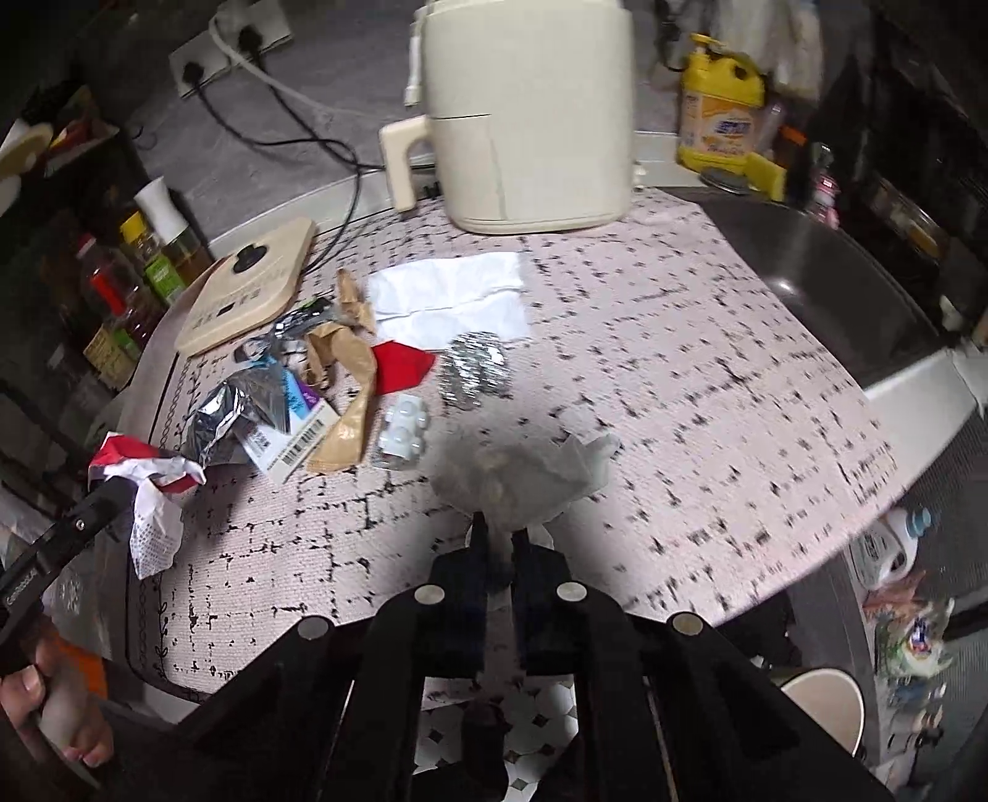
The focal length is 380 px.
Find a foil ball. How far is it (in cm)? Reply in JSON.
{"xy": [476, 371], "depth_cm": 22.5}
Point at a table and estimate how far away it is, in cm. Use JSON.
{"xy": [711, 383], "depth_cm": 23.0}
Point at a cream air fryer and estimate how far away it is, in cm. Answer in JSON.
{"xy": [531, 111], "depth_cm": 23.3}
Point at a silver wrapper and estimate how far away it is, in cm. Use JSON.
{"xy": [229, 414], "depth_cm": 19.2}
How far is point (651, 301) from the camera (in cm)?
28.1
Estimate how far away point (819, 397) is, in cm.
20.3
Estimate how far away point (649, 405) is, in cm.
22.8
